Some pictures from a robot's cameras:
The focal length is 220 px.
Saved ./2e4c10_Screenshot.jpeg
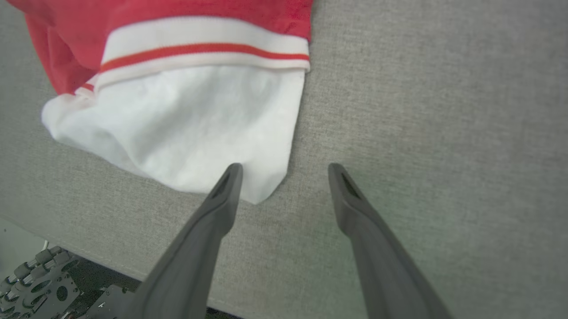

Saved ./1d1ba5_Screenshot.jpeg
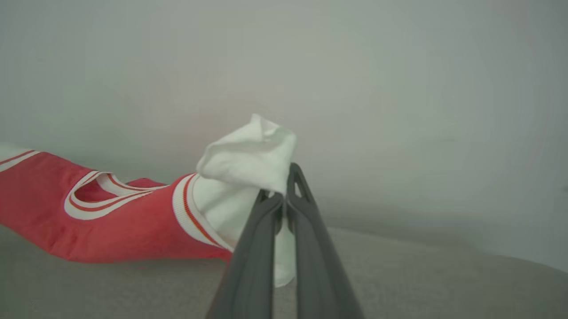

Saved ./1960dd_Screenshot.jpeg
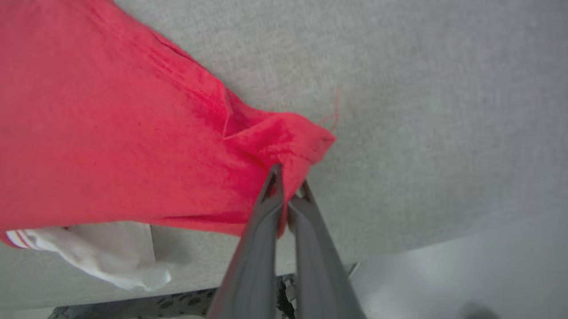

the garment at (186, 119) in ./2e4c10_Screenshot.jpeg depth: 3.8 in.
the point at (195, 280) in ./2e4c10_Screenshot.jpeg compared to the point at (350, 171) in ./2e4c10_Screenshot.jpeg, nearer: The point at (195, 280) in ./2e4c10_Screenshot.jpeg.
